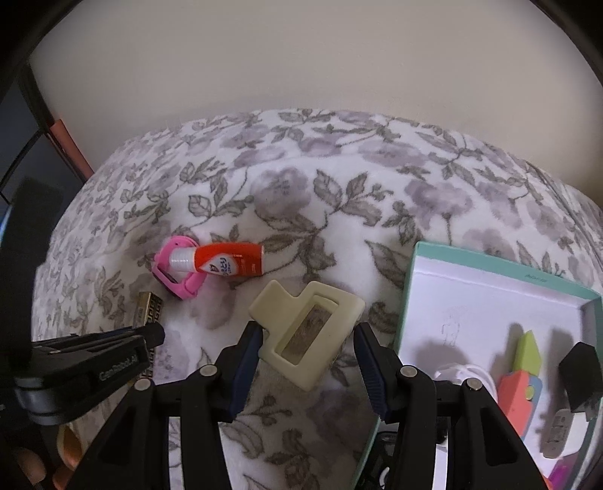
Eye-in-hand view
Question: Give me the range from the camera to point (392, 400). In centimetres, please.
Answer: Approximately 6.5 centimetres.

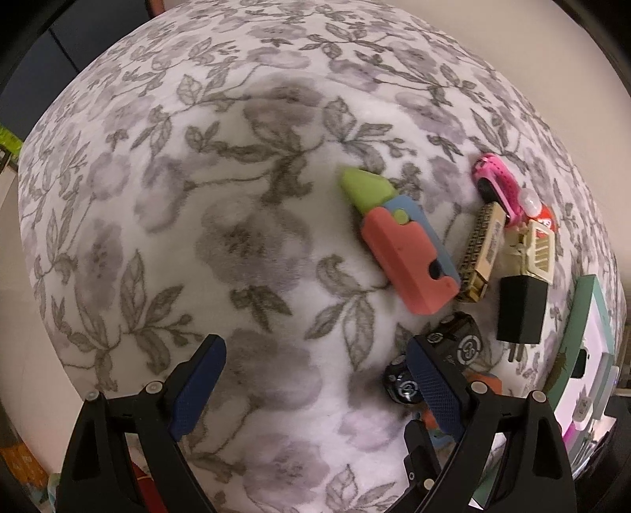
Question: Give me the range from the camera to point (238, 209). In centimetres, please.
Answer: Approximately 14.6 centimetres.

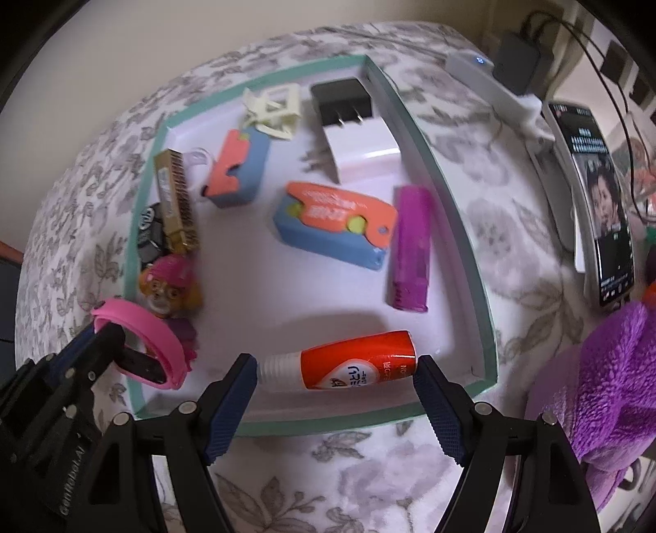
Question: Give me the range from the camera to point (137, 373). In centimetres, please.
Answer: Approximately 10.7 centimetres.

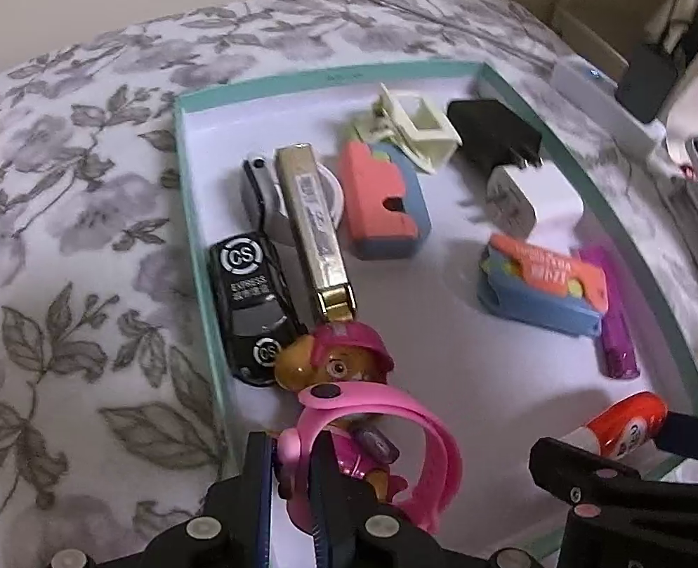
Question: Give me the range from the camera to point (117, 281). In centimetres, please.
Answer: Approximately 20.8 centimetres.

